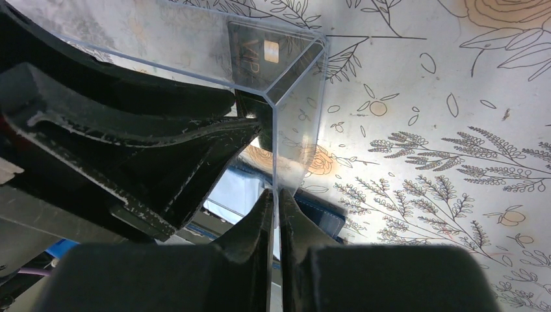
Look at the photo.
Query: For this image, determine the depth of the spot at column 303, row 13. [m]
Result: 0.137 m
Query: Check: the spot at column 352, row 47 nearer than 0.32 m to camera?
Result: Yes
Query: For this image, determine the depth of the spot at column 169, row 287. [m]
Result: 0.031 m
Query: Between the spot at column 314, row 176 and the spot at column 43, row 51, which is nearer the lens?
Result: The spot at column 43, row 51
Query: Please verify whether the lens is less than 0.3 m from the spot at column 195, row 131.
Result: Yes
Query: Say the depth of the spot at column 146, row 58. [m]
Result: 0.213 m
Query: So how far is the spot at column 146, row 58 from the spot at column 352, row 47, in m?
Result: 0.158 m
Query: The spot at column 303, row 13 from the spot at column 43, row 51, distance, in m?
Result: 0.110 m
